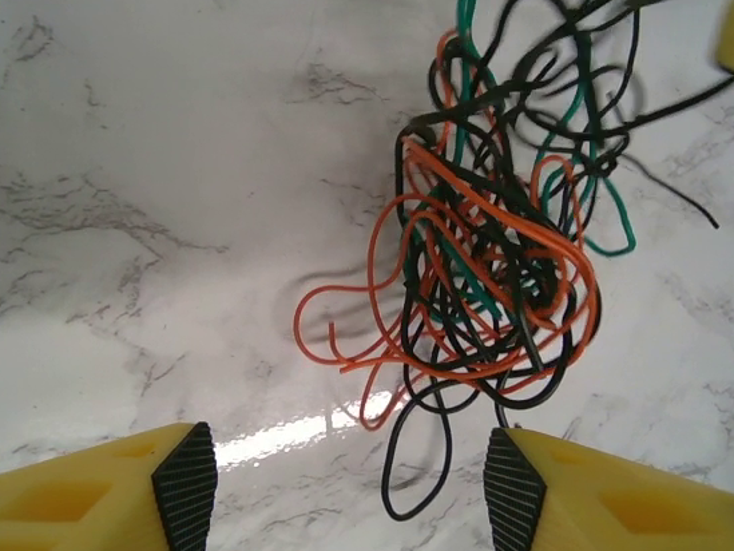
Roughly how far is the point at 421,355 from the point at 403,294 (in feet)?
0.083

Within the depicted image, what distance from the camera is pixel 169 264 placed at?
0.533ft

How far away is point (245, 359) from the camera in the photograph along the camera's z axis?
0.579 feet

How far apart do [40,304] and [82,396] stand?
0.030 meters

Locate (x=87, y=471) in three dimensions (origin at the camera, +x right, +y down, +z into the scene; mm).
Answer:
(-39, 27, 70)

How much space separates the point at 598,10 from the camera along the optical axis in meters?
0.242

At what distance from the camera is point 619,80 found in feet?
0.829

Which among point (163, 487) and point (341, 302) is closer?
point (163, 487)

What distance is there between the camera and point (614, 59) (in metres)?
0.250

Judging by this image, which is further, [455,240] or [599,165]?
[599,165]

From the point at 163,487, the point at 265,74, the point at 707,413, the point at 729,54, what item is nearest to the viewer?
the point at 163,487

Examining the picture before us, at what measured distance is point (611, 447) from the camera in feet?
0.887

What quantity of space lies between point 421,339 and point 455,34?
119mm

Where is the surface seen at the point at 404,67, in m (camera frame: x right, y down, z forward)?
(0.014, -0.078, 0.197)

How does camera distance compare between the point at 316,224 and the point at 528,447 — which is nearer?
the point at 528,447

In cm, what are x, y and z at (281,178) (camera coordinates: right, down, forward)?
(-2.9, -3.3, 17.8)

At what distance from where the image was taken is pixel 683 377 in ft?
0.967

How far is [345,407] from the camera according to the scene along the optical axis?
7.71 inches

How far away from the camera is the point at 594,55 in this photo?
24.3 centimetres

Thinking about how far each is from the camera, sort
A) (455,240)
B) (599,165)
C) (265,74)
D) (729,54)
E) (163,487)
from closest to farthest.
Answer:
(163,487)
(729,54)
(455,240)
(265,74)
(599,165)

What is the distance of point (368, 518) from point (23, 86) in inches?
7.41

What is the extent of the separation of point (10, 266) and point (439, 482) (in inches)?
6.91

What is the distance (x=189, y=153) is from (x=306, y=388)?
90 millimetres
